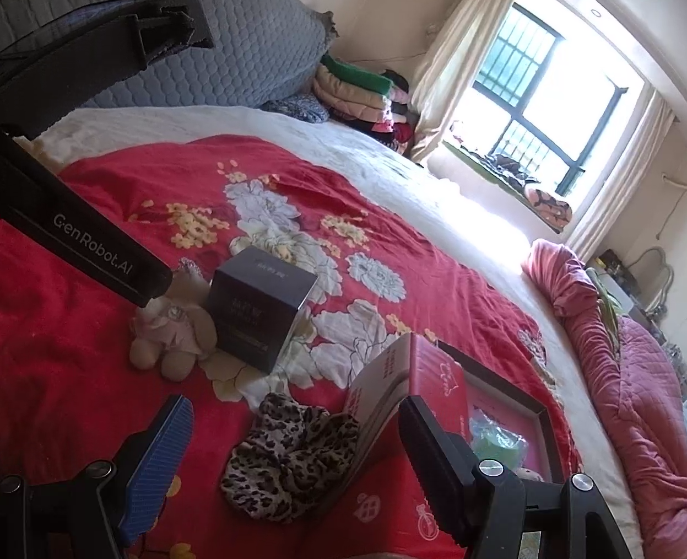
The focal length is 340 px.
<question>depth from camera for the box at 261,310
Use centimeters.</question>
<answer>26.0cm.</answer>
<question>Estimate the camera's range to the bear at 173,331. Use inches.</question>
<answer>9.2in.</answer>
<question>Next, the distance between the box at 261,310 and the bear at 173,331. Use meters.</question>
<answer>0.071m.</answer>
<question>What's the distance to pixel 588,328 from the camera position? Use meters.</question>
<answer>0.822m.</answer>
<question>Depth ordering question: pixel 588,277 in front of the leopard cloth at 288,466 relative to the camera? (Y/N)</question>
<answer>N.</answer>
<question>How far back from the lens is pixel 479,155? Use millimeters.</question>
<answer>2946mm.</answer>
